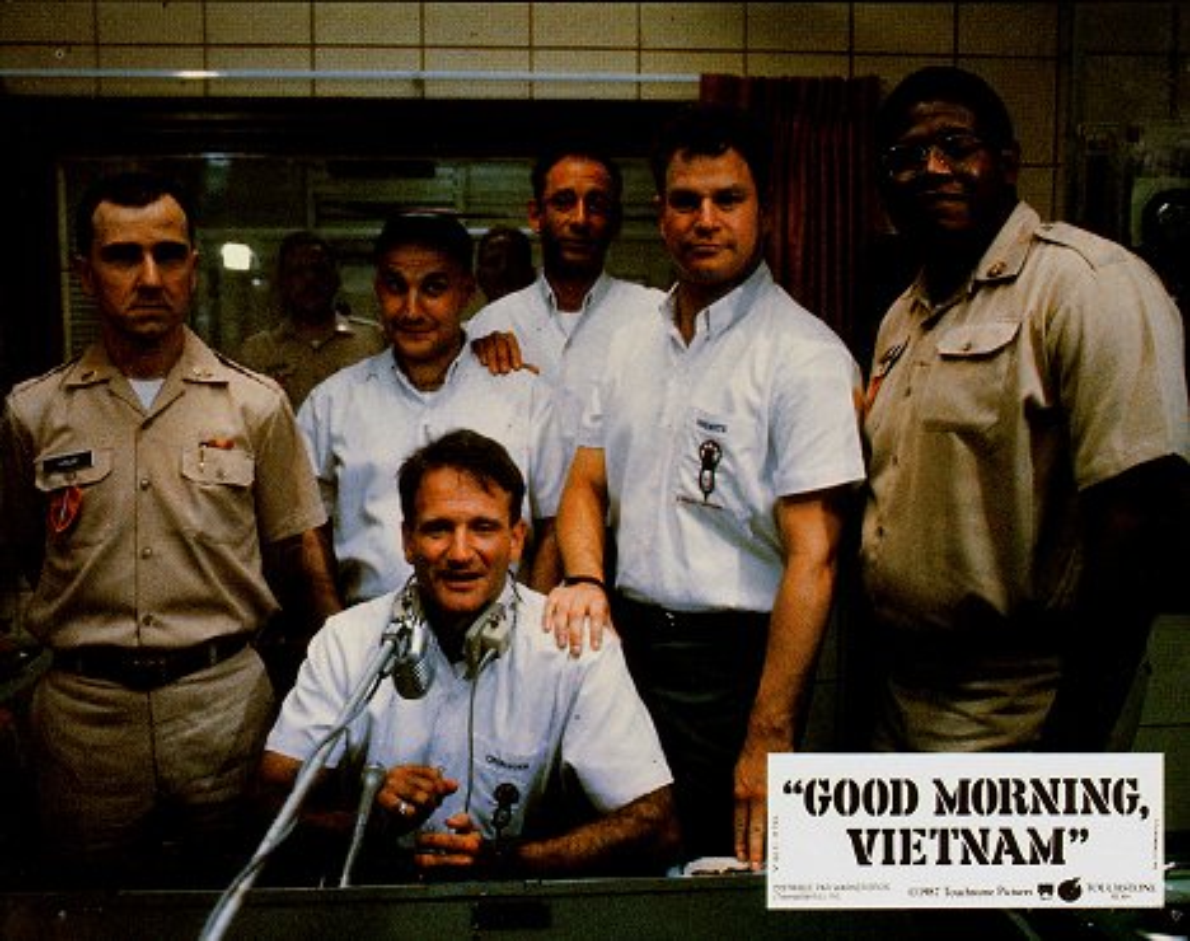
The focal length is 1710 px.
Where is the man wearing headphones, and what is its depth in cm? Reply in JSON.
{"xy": [484, 700], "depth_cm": 236.8}
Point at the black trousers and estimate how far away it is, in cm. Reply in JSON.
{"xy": [697, 705], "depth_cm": 250.0}
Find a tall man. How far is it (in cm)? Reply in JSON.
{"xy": [715, 489], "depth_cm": 245.9}
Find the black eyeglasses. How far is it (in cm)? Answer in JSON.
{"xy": [921, 153], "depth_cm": 223.9}
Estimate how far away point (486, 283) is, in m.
3.208
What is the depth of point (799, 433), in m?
2.380
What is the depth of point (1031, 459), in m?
2.176
